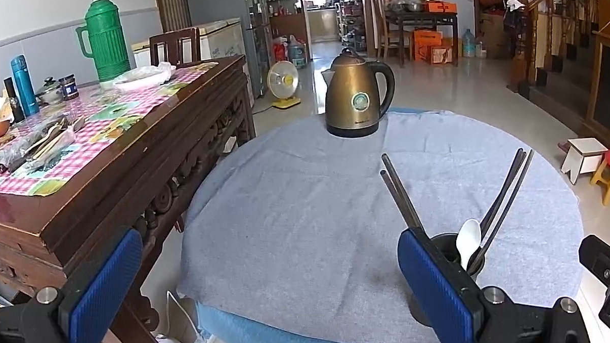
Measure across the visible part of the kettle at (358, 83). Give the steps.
Actual span ≈ 22.1 cm
Edges: (356, 53), (362, 135)
Span in the image = sqrt((362 - 356)^2 + (135 - 53)^2) = 82 px
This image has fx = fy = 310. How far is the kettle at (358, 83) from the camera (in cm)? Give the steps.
Distance from the camera = focal length * actual span / span in the image = 310 * 22.1 / 82 = 83.5 cm
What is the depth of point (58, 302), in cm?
6.5
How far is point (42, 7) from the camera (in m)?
1.18
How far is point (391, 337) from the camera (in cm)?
29.9
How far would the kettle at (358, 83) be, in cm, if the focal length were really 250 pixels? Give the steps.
Distance from the camera = focal length * actual span / span in the image = 250 * 22.1 / 82 = 67.4 cm
